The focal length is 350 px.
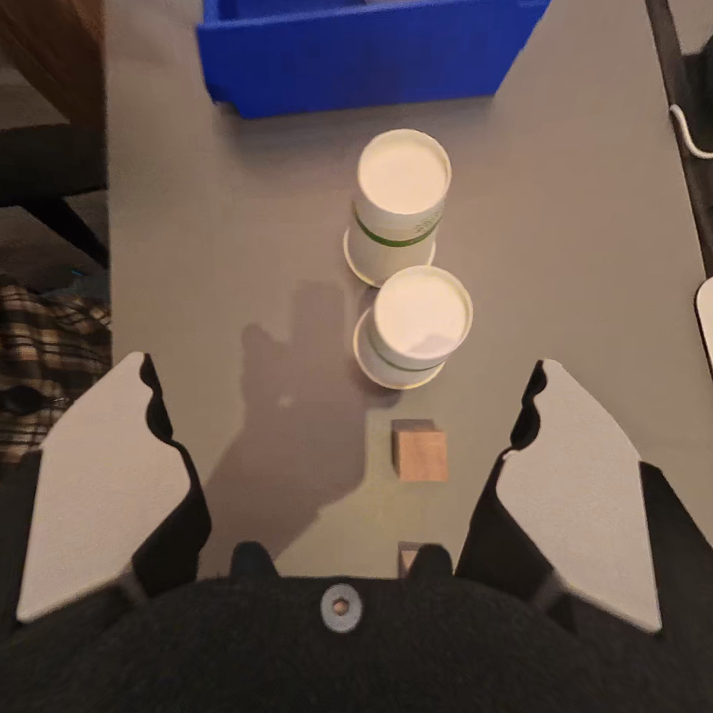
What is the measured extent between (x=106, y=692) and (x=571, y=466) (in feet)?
0.28

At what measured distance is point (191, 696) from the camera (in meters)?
0.04

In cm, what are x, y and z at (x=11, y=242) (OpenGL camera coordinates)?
(-116.1, 37.7, -114.5)

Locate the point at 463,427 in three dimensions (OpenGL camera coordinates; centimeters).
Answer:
(9.9, -6.7, -32.7)

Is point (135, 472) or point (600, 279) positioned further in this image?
point (600, 279)

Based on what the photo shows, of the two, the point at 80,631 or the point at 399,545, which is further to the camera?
the point at 399,545

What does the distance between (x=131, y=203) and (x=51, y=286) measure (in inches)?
42.95

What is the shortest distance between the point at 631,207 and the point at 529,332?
16.3cm

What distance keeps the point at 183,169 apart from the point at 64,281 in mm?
1088

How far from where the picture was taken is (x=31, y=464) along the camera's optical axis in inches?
2.78

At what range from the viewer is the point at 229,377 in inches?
13.05

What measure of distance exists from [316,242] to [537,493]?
12.73 inches

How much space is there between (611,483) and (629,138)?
44.2 cm

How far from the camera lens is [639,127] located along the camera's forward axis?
0.37 m

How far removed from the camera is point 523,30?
0.30 meters

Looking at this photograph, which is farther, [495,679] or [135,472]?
[135,472]

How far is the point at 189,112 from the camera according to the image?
1.216 feet

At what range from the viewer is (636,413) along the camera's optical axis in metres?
0.33

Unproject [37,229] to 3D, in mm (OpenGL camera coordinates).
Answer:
(-1075, 425, -1151)

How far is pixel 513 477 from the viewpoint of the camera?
7.4 cm

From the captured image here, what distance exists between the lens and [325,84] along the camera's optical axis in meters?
0.34

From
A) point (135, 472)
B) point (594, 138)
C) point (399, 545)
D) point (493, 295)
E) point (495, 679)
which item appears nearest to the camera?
point (495, 679)

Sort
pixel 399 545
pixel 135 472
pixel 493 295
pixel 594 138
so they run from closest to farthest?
pixel 135 472
pixel 399 545
pixel 493 295
pixel 594 138
